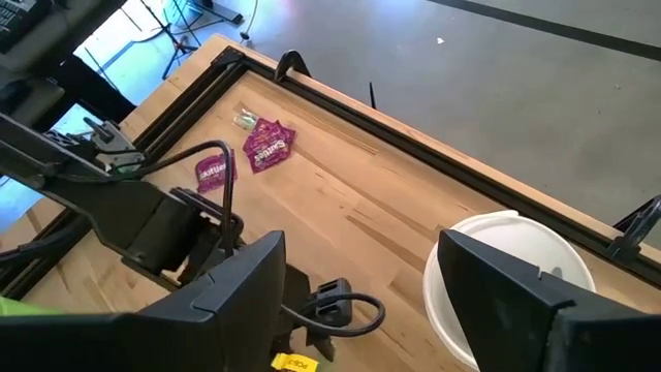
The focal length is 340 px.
Is the gap between the fingertips and the white bucket near [501, 228] smaller than 400mm? -> Yes.
